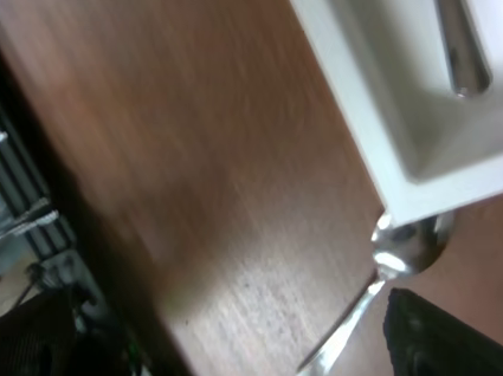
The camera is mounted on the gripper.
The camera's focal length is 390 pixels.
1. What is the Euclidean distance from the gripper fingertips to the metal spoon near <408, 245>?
around 19.4 cm
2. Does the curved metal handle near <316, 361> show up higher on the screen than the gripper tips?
no
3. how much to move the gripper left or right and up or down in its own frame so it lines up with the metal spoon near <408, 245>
11.8 cm right / 7.8 cm down
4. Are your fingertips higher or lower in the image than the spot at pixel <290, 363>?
higher
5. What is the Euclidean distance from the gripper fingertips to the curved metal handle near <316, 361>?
around 24.2 cm
